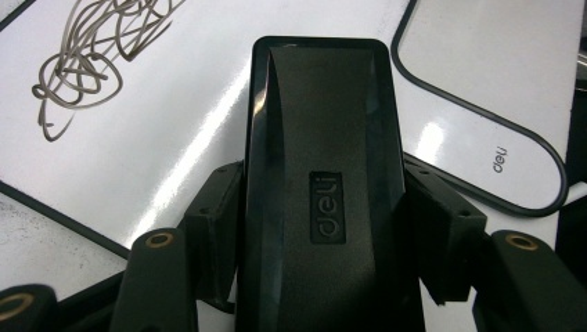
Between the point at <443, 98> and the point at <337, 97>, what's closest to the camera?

point at <337, 97>

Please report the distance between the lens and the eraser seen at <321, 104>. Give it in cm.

8.7

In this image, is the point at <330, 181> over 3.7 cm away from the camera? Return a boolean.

true

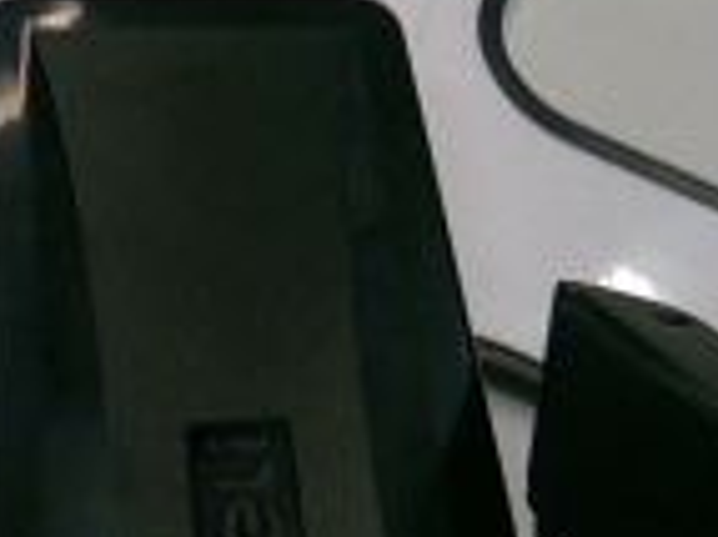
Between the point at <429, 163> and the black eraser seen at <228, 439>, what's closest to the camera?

black eraser seen at <228, 439>

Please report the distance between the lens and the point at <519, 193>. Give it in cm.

16.0

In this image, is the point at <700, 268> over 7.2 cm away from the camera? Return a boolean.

true

